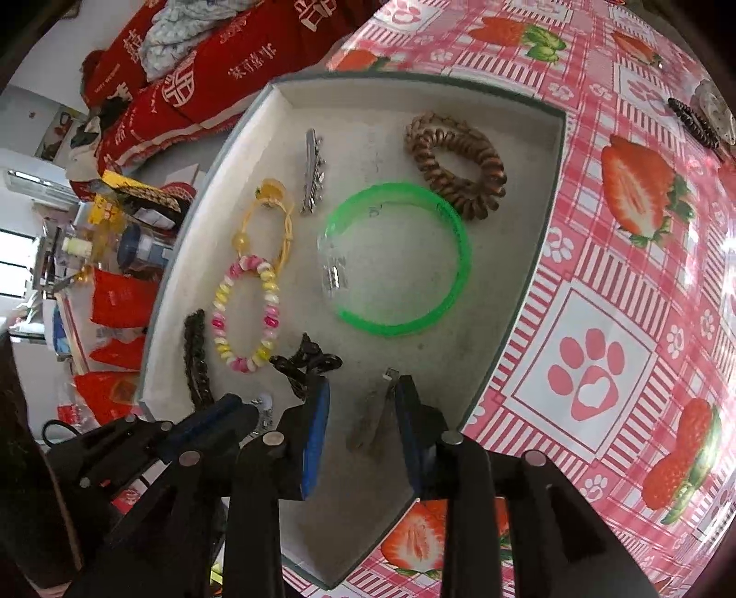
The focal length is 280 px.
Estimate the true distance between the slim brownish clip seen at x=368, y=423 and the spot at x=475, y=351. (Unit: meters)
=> 0.065 meters
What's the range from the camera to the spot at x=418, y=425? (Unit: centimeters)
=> 8.8 centimeters
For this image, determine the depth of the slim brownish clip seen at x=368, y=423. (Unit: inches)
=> 5.5 inches
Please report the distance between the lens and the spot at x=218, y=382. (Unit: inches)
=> 7.1 inches
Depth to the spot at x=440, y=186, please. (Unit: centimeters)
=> 12.8 centimeters
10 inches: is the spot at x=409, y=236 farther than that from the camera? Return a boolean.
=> false
